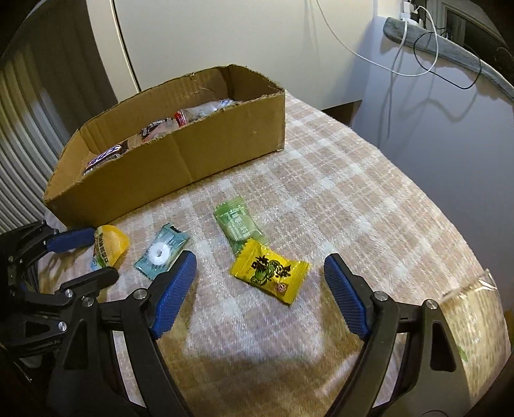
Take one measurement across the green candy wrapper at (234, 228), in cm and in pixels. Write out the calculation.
True span ≈ 2.3 cm
Edges: (225, 234), (252, 219)
Apparent span = √((252 - 225)² + (234 - 219)²) = 31 px
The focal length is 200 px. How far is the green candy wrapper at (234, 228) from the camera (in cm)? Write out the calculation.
Depth = focal length · true span / apparent span = 200 · 2.3 / 31 = 14.8 cm
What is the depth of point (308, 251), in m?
0.131
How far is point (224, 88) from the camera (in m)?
0.267
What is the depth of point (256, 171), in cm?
18.2
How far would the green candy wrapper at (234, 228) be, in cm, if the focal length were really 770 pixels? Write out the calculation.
Depth = focal length · true span / apparent span = 770 · 2.3 / 31 = 57.1 cm
